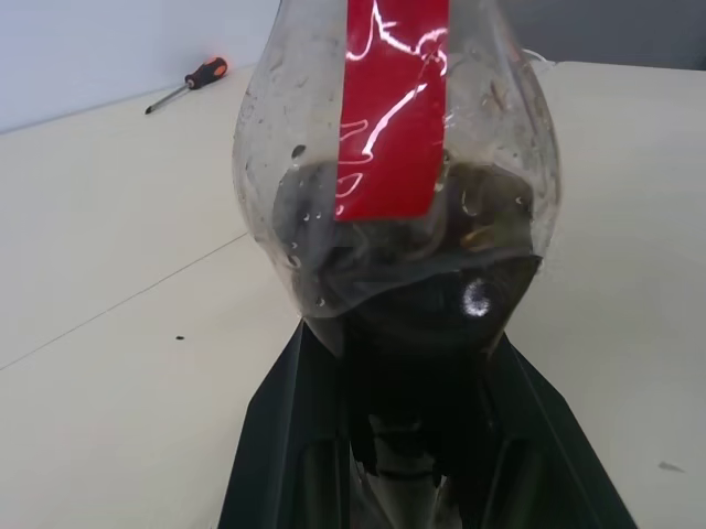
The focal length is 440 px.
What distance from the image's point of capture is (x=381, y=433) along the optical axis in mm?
69

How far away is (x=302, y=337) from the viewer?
74 mm

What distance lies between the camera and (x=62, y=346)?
198mm

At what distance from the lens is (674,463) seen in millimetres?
135

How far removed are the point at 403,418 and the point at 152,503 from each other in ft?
0.373

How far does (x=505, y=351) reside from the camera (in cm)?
7.2

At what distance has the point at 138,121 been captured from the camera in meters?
0.469

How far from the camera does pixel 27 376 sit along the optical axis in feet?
0.607

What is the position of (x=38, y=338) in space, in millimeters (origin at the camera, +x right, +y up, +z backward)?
(-148, -34, -203)

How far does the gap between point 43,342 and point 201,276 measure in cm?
7.7

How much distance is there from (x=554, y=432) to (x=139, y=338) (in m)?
0.188

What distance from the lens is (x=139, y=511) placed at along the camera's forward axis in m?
0.136

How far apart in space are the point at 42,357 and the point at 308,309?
0.186 m

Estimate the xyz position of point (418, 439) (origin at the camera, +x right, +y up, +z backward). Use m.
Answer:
(0.010, -0.028, -0.069)

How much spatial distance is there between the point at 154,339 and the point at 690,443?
210 millimetres

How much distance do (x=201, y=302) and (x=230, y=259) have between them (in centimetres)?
3.6

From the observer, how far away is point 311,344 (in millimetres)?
72

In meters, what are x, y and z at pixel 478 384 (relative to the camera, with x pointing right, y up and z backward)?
(0.019, -0.018, -0.066)
